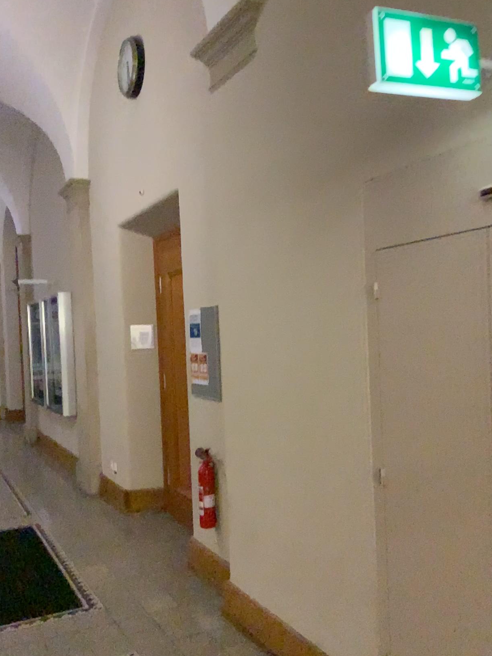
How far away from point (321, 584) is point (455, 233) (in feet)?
5.52

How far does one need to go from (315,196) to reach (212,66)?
4.20 ft

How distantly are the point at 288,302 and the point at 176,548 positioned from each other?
2547 mm

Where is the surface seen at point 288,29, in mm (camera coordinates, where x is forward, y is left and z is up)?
(2939, -191, 1348)

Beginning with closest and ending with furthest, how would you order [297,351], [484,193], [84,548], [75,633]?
1. [484,193]
2. [297,351]
3. [75,633]
4. [84,548]

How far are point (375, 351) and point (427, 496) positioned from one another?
1.89 ft

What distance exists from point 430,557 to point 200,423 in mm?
2190

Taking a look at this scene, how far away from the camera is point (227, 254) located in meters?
3.63

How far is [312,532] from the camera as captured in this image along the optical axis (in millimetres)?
2907

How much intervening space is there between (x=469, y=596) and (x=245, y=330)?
70.1 inches

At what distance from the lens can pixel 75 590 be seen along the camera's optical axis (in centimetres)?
401

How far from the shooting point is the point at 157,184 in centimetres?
499

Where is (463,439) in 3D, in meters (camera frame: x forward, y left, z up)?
(2.06, -0.70, -0.36)

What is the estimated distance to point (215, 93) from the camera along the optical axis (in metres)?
3.66

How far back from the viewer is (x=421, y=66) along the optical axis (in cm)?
174

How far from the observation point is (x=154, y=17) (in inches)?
190

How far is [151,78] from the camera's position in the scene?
4.92 meters

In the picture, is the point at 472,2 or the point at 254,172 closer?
the point at 472,2

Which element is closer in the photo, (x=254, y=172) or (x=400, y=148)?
(x=400, y=148)

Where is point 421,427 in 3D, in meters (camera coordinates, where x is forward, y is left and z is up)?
(2.25, -0.62, -0.35)

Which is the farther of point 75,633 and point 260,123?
point 75,633

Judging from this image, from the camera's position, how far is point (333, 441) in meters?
2.73

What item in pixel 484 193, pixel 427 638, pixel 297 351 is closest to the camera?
pixel 484 193
